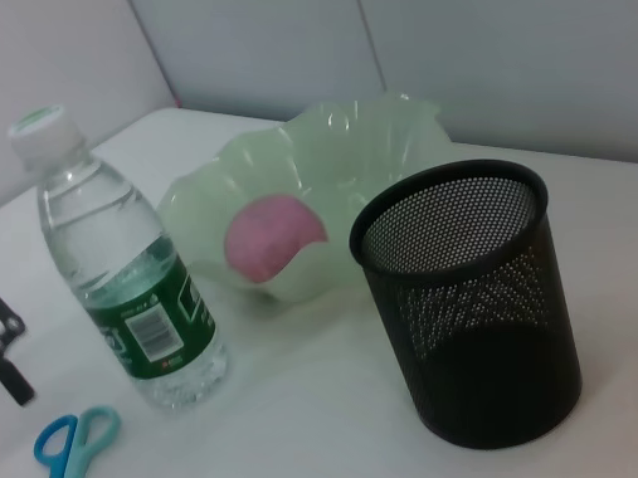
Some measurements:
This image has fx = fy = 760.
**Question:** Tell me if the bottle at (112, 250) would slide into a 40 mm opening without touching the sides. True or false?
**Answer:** false

